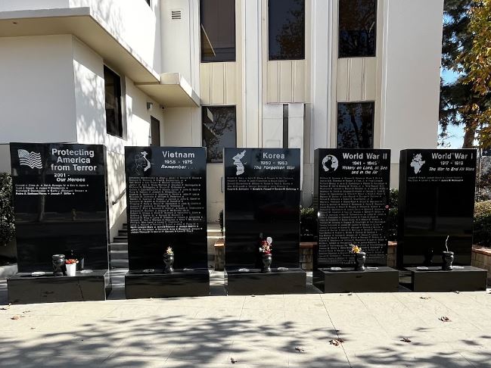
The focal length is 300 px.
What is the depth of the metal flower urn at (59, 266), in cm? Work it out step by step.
Endpoints: (58, 254), (58, 276)
Real size: about 34.3 cm
Size in the image = 276 - 254 = 22 px
Distance from the camera = focal length * real size / size in the image = 300 * 34.3 / 22 = 467.7 cm
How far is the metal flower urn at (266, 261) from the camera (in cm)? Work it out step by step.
Endpoints: (266, 253), (266, 272)
Real size: about 33.1 cm
Size in the image = 272 - 253 = 19 px
Distance from the camera = focal length * real size / size in the image = 300 * 33.1 / 19 = 522.6 cm
